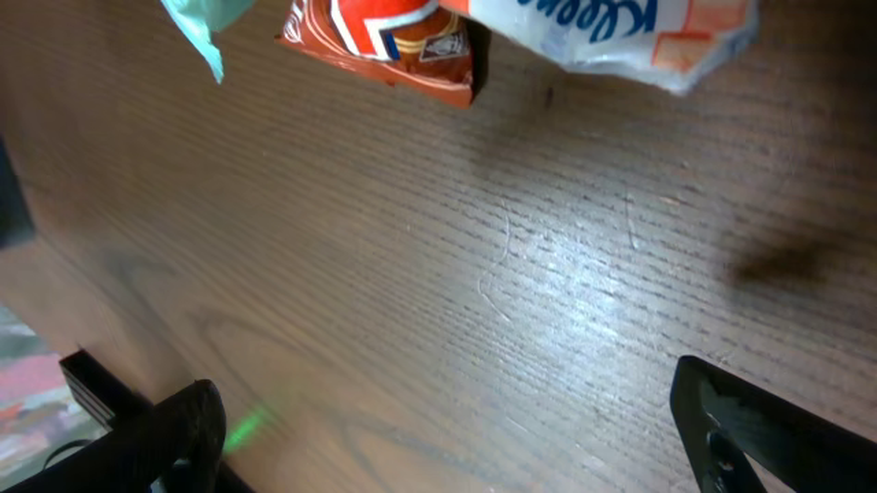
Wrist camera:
How far is the packet located at (393, 40) in front of your fingers, counting only the gripper's forward direction? Measure in centimetres. Leave out the unit.
3.4
sideways + vertical offset from gripper axis to the packet located at (393, 40)
Measure in centimetres. Leave out the unit. Use signs: + is right and down.
-0.9, -7.2
